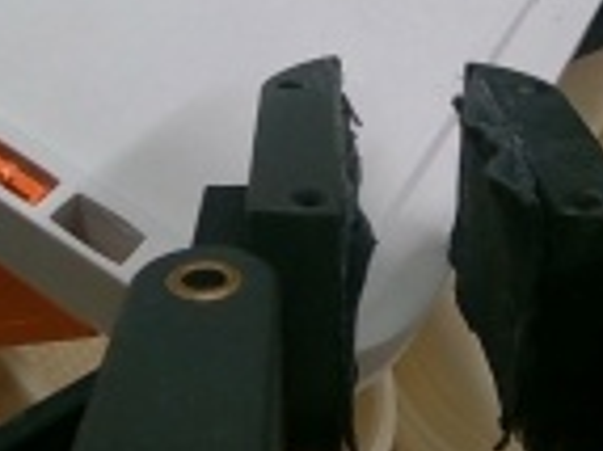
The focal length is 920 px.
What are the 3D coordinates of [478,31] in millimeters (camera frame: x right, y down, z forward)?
(29, -32, 148)

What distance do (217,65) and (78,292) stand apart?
0.141ft

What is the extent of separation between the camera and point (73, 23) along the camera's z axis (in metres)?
0.129

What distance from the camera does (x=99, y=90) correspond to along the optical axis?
0.405 feet

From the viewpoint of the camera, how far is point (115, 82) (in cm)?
12.5

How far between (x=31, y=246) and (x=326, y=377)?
0.133ft

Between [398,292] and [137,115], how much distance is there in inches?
1.78

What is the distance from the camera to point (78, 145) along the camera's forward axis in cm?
11.7

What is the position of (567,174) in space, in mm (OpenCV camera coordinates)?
(24, -5, 81)

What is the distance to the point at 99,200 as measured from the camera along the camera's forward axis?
102 millimetres

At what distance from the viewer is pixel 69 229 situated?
104 millimetres

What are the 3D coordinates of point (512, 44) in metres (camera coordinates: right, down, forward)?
(0.035, -0.030, 0.148)

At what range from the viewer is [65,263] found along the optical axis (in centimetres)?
10.2

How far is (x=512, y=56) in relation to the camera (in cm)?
14.5

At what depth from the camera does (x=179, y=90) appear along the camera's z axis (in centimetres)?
12.7

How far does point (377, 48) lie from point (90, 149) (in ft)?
0.160

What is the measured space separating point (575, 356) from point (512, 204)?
1.4 cm
